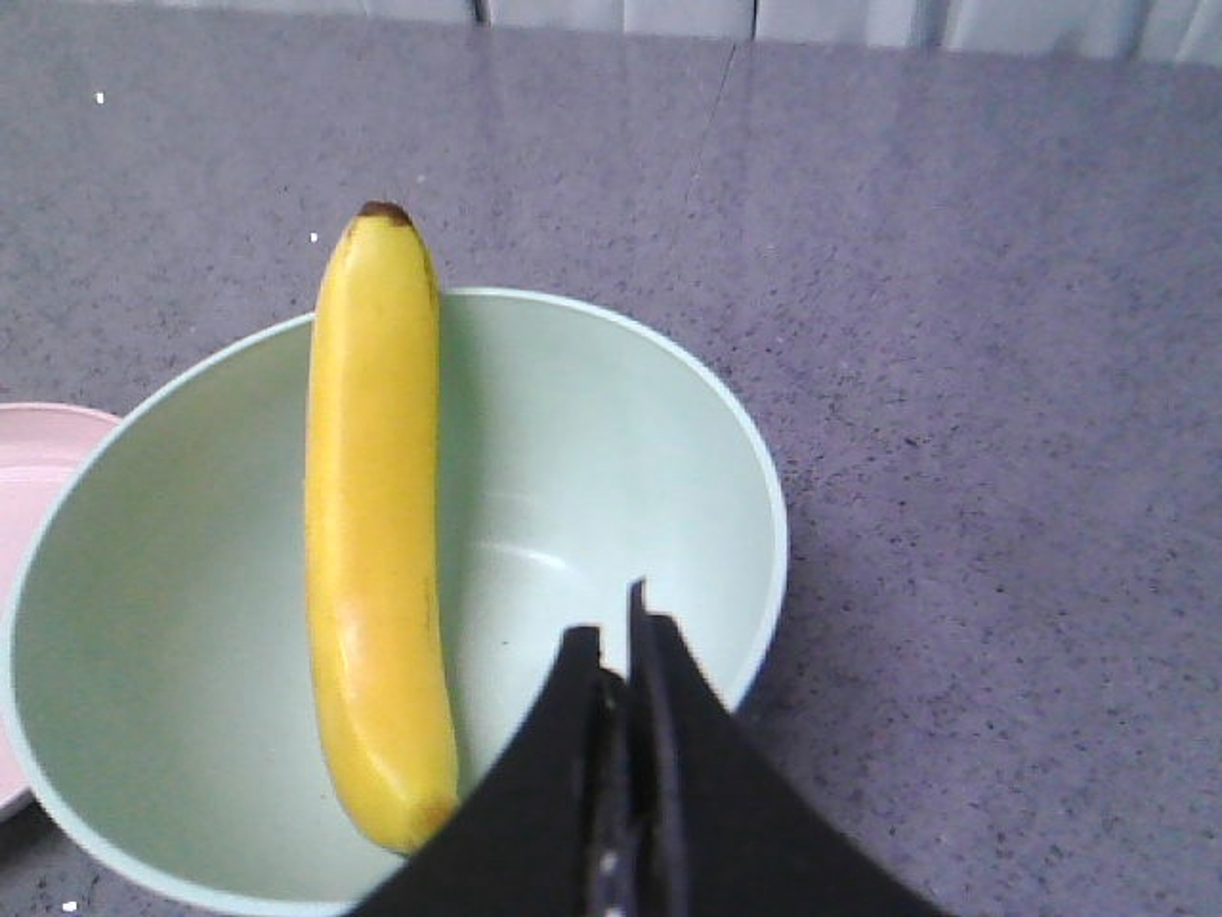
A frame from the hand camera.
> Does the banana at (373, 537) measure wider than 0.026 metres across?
Yes
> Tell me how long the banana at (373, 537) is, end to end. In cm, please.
Around 18.2 centimetres long.
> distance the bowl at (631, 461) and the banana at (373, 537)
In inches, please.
It comes to 3.5 inches.
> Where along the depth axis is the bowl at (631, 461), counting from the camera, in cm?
31.9 centimetres from the camera.
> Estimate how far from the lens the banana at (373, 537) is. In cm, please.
Somewhere near 28.2 centimetres.
